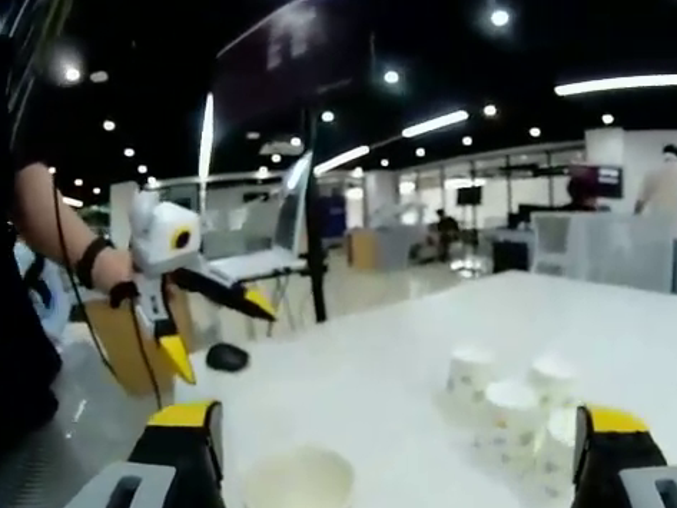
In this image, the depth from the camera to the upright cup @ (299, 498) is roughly 5 inches.
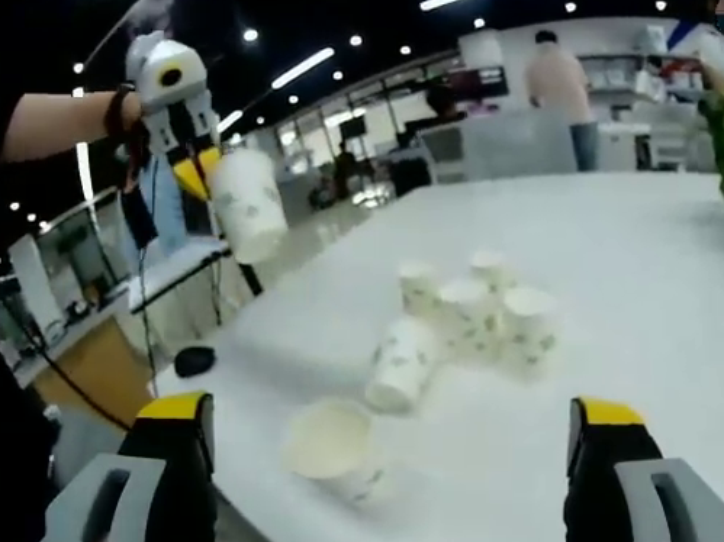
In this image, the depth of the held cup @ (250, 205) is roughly 9 inches.
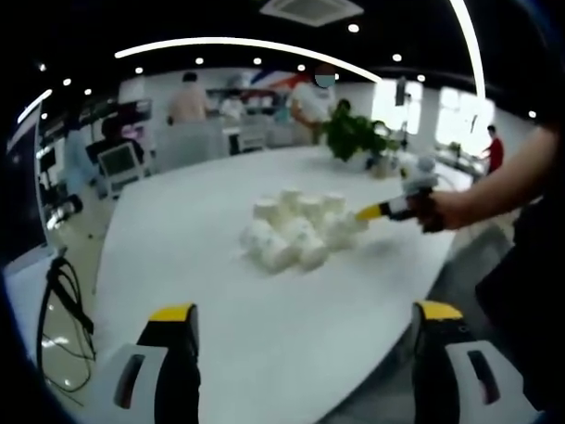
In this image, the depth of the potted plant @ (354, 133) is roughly 30 inches.
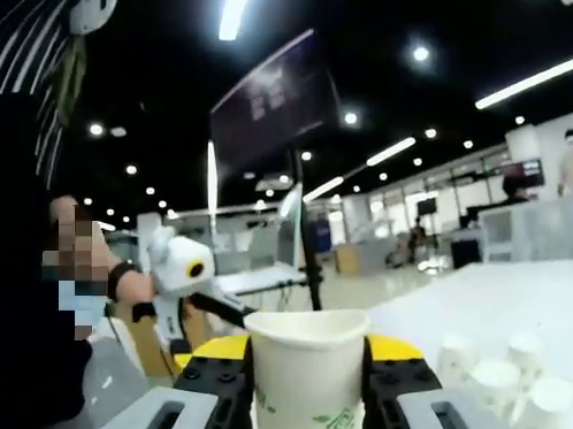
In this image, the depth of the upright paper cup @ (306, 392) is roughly 3 inches.
